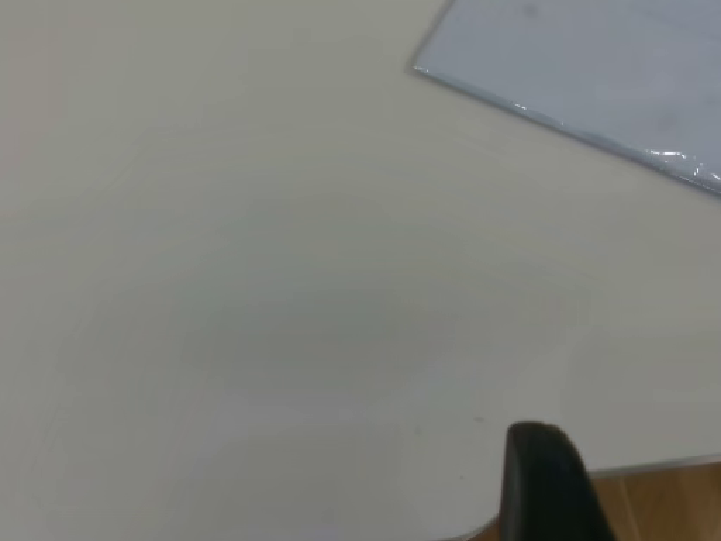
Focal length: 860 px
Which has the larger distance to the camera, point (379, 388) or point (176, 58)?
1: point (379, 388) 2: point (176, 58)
2
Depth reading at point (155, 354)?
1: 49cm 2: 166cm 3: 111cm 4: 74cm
1
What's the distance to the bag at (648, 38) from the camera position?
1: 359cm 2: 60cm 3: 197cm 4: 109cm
2
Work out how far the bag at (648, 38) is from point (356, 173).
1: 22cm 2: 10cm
1
